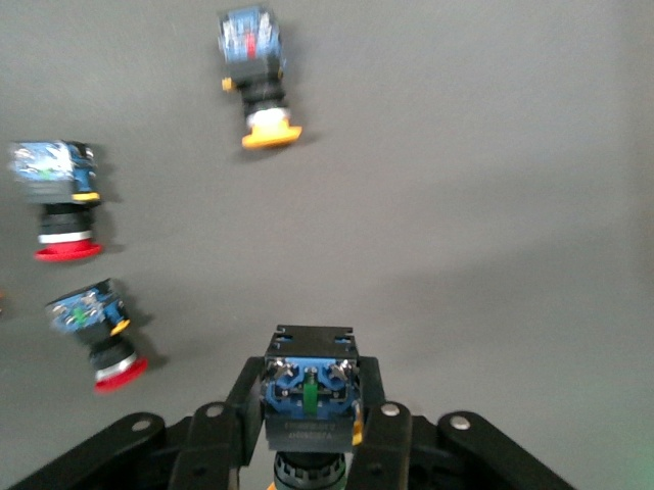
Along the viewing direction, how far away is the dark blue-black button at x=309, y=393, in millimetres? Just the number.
142
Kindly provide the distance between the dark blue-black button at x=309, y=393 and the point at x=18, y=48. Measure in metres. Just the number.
0.289
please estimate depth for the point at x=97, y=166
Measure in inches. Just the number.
10.9
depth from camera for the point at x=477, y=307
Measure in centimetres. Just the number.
31.9
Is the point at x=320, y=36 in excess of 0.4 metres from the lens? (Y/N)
N
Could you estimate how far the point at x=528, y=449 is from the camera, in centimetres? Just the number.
35.9
